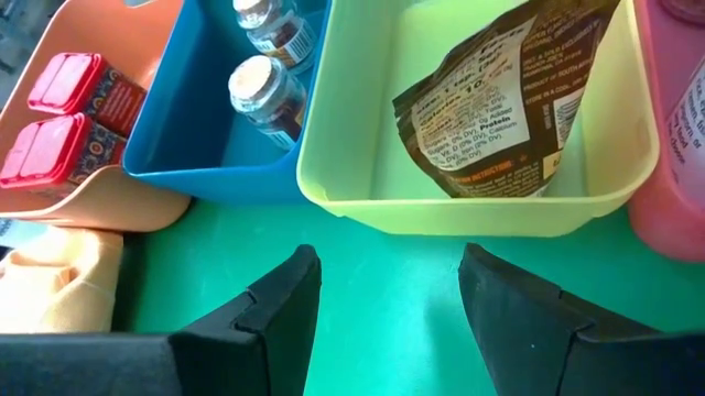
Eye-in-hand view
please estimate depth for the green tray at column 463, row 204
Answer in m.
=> 0.140
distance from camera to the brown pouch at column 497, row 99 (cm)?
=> 13.9
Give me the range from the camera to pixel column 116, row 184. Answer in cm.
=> 22.3
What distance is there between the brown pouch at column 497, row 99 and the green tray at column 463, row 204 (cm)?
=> 4.3
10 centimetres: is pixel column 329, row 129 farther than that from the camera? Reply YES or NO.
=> YES
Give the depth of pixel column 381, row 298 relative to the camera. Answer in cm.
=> 21.1
